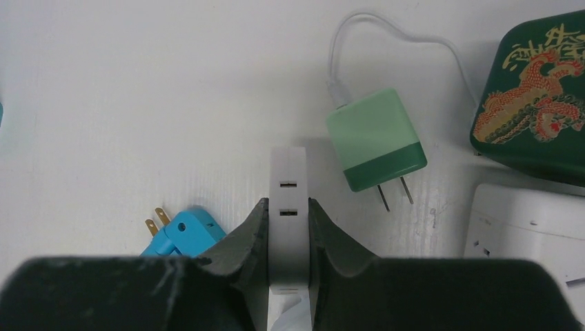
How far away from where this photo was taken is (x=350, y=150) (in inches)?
6.02

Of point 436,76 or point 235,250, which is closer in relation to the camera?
point 235,250

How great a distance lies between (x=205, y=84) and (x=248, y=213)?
0.095 meters

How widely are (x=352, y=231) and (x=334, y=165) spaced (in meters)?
0.041

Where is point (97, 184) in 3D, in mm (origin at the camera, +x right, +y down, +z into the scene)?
(-154, 13, 233)

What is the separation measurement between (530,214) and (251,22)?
0.617 feet

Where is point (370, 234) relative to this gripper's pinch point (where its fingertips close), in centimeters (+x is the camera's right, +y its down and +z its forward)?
(4.7, 2.1, 2.7)

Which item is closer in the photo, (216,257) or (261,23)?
(216,257)

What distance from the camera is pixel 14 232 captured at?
10.14 inches

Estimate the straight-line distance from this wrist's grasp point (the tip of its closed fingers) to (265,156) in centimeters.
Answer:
5.4

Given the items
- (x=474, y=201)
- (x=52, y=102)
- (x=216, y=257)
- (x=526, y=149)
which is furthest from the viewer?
(x=52, y=102)

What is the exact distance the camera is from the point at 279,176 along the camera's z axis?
5.06 inches

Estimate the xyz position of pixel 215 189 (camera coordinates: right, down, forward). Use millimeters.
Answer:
(-53, 15, 204)

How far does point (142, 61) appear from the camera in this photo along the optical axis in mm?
223

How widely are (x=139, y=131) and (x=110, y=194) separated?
5.5cm

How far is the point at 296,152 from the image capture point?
0.135 m

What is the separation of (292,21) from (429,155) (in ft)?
0.396

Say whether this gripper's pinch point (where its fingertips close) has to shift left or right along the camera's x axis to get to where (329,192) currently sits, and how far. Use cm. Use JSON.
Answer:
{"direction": "right", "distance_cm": 2.4}

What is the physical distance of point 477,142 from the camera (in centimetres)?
12.6

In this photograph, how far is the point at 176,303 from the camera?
0.102 ft

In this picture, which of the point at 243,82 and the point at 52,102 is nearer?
the point at 243,82

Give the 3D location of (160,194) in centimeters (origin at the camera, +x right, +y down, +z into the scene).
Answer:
(-9.7, 1.9, 21.7)

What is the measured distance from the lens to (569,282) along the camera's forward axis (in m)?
0.104

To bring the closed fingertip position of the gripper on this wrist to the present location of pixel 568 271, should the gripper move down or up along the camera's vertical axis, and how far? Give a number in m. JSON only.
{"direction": "down", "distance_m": 0.019}

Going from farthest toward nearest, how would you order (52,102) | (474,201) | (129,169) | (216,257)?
(52,102), (129,169), (474,201), (216,257)

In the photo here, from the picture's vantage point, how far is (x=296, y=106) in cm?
19.0

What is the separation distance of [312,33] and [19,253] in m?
0.303
